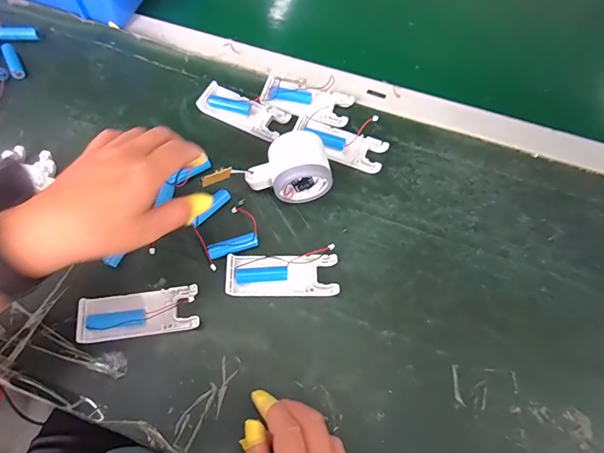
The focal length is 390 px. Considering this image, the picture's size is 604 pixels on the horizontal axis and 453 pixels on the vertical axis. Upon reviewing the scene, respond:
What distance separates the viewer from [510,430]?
0.337 metres

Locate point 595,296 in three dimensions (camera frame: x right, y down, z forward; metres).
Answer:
(0.285, 0.068, 0.390)

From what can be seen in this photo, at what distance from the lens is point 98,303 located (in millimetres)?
345

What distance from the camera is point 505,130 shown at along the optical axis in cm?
46.2

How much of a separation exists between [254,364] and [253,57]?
36.6 centimetres

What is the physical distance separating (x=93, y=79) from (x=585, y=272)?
0.580 metres

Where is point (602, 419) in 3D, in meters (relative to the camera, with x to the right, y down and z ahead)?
(0.257, 0.166, 0.345)

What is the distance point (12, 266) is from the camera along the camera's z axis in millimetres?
232

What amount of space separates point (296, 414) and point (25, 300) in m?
0.266

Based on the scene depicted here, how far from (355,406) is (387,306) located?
0.309ft

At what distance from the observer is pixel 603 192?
1.432ft

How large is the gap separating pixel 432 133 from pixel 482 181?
3.06 inches

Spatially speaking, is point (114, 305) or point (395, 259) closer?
point (114, 305)

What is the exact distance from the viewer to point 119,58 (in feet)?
1.538

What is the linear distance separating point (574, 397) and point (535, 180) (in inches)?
8.71

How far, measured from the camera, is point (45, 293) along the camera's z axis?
0.351 meters

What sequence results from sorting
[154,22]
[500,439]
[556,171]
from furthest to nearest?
[154,22] → [556,171] → [500,439]

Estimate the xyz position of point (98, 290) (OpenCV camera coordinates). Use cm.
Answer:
(-19.5, 6.1, 36.2)

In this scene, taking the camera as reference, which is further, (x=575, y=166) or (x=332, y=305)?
(x=575, y=166)

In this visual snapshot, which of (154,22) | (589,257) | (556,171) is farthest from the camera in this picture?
(154,22)

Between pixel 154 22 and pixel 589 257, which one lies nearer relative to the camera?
pixel 589 257

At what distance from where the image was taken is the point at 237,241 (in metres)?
0.378

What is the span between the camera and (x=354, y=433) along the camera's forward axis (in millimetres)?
325
